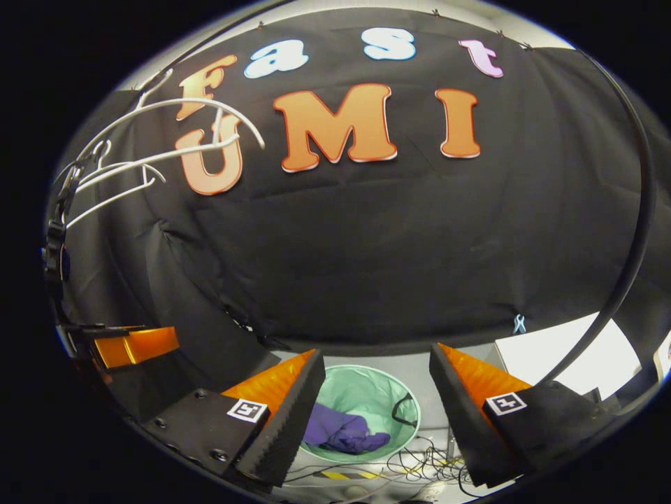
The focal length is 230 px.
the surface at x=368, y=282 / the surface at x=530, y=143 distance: 38 inches
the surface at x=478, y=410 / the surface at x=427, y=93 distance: 34 inches
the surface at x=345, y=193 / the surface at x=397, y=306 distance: 25 inches
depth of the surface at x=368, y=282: 36 inches
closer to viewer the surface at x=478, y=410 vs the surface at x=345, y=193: the surface at x=478, y=410
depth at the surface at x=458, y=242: 31 inches
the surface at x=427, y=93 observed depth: 21 inches
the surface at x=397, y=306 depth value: 39 inches
